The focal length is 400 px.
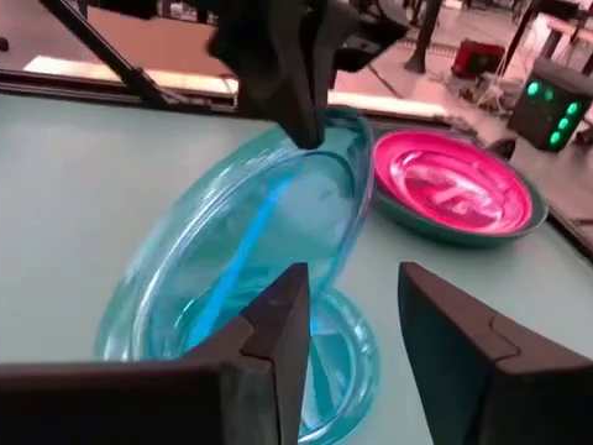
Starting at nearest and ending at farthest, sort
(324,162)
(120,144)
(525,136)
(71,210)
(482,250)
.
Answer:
(324,162) < (71,210) < (482,250) < (120,144) < (525,136)

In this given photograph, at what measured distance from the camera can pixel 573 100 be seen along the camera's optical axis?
3031 mm

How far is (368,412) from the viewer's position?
10.68 inches

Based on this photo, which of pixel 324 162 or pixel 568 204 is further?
pixel 568 204

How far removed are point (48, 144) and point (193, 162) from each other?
0.524 feet

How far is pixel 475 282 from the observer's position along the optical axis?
1.289ft

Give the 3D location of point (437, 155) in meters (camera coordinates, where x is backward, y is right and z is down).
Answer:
(-0.515, 0.185, -0.088)

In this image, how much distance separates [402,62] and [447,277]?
4676 millimetres

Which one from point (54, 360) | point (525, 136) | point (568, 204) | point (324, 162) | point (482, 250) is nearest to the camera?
point (324, 162)

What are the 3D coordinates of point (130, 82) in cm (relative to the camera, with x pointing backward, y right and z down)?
(-55.5, -22.6, -19.2)

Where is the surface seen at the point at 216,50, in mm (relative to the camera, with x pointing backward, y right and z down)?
(-212, -42, -91)

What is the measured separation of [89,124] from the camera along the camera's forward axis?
0.512 meters

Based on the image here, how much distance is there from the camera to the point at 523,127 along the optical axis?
344.5cm

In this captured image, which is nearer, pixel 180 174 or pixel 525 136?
pixel 180 174

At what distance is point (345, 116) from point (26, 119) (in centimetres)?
46.1

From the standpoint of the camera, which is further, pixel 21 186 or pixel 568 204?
pixel 568 204

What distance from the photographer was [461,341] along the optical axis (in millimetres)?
69

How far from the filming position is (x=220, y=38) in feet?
0.679

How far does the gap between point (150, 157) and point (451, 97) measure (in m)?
4.065

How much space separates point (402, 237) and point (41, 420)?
417 mm

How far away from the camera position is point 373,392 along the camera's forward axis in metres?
0.277

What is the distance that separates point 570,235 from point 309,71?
17.49 inches

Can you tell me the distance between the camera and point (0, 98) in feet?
1.730
